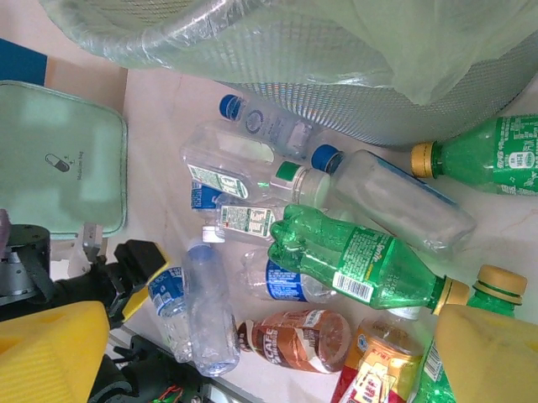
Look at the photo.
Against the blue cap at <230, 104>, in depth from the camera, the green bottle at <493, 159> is closer.
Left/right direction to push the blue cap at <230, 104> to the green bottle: right.
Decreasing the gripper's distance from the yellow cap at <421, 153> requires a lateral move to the right.
